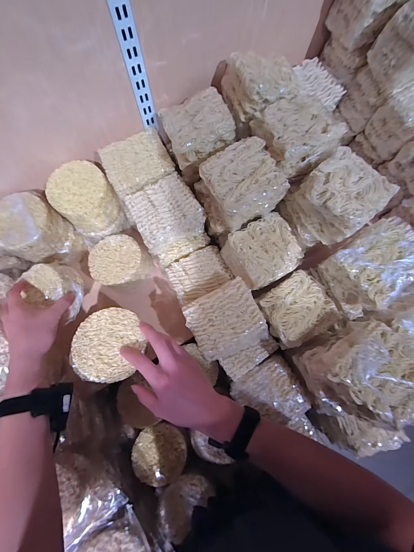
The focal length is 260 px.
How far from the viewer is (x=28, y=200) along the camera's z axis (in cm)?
48.6

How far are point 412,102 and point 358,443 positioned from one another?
2.097ft

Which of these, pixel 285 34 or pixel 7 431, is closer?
pixel 7 431

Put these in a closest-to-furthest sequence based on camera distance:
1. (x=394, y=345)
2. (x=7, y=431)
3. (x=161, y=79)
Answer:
(x=7, y=431), (x=394, y=345), (x=161, y=79)

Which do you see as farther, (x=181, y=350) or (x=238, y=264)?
(x=238, y=264)

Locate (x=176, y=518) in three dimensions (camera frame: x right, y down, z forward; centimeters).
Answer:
(-6.0, 47.9, 50.7)

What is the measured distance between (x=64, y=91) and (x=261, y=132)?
1.064 ft

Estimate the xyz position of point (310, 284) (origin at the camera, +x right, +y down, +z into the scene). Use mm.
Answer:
(198, 17, 490)

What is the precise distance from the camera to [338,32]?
0.499m

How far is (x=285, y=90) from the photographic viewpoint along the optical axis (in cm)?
44.7

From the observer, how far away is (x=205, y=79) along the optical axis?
0.502 metres

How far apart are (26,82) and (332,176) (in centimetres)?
47.9

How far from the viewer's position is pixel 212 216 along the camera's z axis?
498 millimetres

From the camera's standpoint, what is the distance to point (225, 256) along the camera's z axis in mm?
528

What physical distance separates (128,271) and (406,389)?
0.507 m

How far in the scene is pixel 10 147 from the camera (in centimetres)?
44.2

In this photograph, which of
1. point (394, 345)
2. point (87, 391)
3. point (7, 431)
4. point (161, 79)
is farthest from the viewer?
point (87, 391)

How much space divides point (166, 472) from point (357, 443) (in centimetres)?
38.4

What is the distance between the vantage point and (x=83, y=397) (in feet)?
1.701

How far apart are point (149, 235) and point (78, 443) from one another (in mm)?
397

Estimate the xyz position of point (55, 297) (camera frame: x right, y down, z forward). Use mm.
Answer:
(-276, 39, 468)

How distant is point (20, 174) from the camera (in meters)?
0.489

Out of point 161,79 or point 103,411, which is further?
point 103,411
